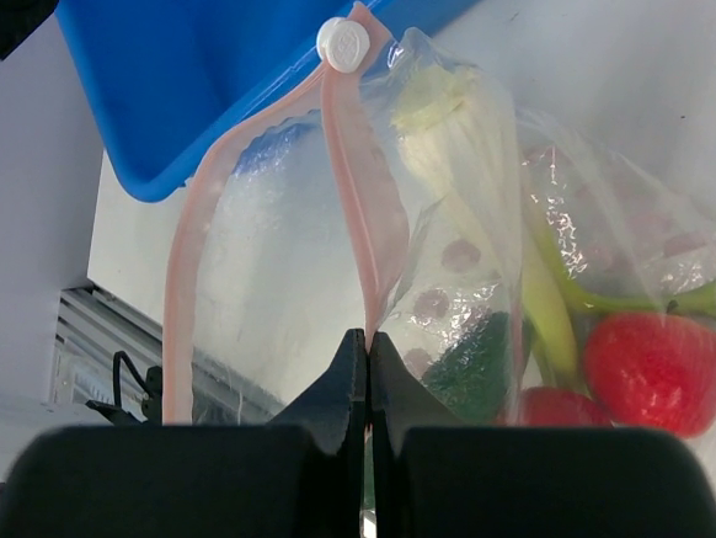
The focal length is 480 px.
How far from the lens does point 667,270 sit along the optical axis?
309 mm

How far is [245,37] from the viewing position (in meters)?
0.486

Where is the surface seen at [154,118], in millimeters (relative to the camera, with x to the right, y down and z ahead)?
(-183, -135, 439)

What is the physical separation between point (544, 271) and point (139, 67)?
0.399 m

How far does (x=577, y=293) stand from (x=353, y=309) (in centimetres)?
19.9

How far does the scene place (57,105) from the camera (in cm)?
59.8

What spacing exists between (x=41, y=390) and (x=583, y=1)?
0.831 meters

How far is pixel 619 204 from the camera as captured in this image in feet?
1.066

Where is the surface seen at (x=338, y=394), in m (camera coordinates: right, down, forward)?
(-0.004, 0.024, 0.093)

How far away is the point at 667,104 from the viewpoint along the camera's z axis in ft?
1.020

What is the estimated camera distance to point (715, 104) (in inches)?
11.72

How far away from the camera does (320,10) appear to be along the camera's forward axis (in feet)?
1.441

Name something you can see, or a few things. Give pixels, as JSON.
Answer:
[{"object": "zipper", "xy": [358, 187]}, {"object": "pale stalk", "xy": [455, 126]}]

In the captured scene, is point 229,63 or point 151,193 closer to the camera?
point 151,193

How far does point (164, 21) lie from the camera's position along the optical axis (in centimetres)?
49.8

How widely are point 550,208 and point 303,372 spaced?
0.282 meters

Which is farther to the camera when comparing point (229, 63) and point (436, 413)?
point (229, 63)

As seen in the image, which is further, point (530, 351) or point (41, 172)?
point (41, 172)
